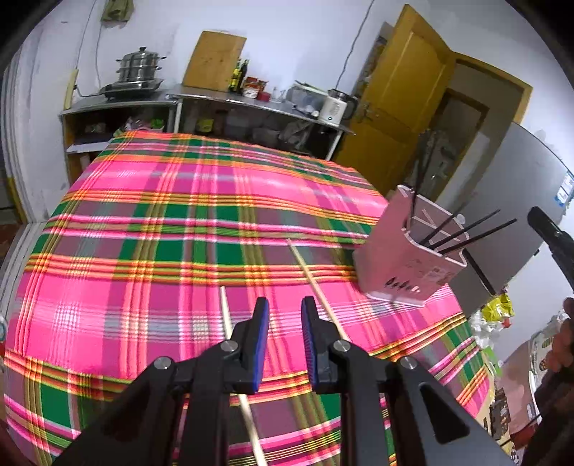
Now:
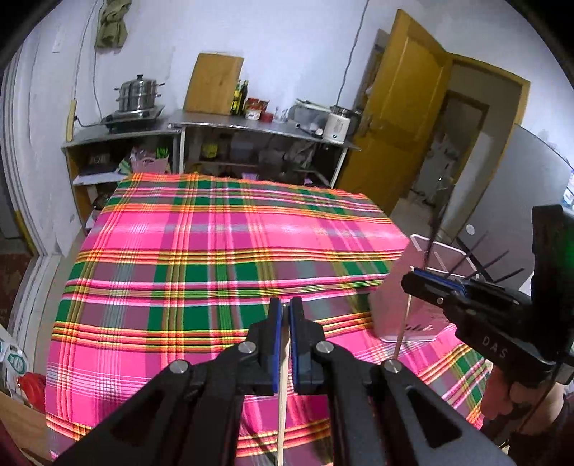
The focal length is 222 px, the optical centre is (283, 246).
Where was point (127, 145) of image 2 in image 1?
[123, 115]
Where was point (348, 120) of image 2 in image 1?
[345, 104]
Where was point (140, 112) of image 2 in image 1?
[139, 83]
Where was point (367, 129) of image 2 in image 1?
[364, 116]
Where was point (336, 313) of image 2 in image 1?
[318, 261]
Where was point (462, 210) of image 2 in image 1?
[454, 207]
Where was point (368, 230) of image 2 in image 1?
[355, 197]
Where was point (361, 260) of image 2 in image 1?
[346, 220]
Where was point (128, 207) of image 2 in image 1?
[118, 157]
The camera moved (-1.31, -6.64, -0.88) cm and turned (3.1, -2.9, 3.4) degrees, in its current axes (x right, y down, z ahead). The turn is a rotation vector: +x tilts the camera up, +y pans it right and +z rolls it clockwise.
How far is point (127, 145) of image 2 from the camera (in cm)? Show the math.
In image 1: (123, 115)
Lens distortion: too large to triangulate
Depth by eye ~ 94.0 cm
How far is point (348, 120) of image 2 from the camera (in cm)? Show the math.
In image 1: (345, 104)
Lens distortion: too large to triangulate
Depth by eye ~ 116.3 cm
